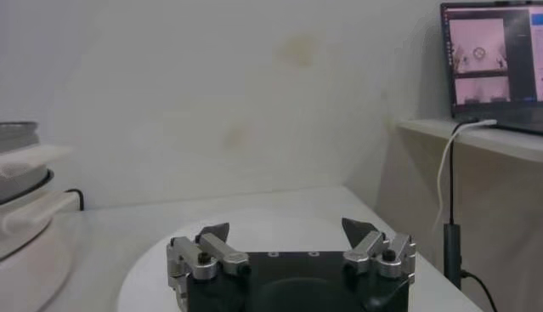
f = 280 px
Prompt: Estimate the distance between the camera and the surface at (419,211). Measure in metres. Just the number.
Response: 0.802

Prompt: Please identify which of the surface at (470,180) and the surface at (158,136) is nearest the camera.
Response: surface at (158,136)

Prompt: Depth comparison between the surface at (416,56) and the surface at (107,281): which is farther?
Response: surface at (416,56)

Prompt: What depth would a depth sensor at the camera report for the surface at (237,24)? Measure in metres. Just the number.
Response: 0.614

